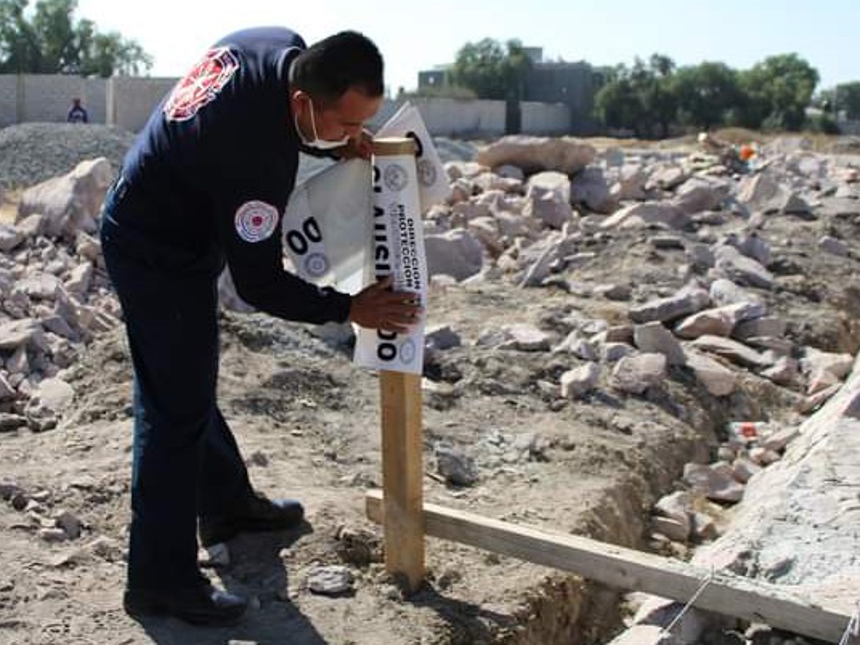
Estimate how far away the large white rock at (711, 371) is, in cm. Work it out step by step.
Endpoints: (684, 352), (737, 385)
Actual size ~ 36.5 cm
Size in the image = sqrt((737 - 684)**2 + (385 - 352)**2) = 62 px
Focal length ~ 1090 px
Depth = focal length * actual size / size in the image = 1090 * 36.5 / 62 = 641.7 cm
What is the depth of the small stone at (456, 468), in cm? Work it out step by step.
Endpoints: (436, 470), (477, 470)
Actual size ~ 17.4 cm
Size in the image = 477 - 436 = 41 px
Depth = focal length * actual size / size in the image = 1090 * 17.4 / 41 = 462.6 cm
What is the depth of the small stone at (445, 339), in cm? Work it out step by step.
Endpoints: (425, 338), (461, 338)
Actual size ~ 21.3 cm
Size in the image = 461 - 425 = 36 px
Depth = focal length * actual size / size in the image = 1090 * 21.3 / 36 = 644.9 cm
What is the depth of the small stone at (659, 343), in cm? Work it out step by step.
Endpoints: (632, 334), (686, 357)
Actual size ~ 34.5 cm
Size in the image = sqrt((686 - 632)**2 + (357 - 334)**2) = 59 px
Depth = focal length * actual size / size in the image = 1090 * 34.5 / 59 = 637.4 cm
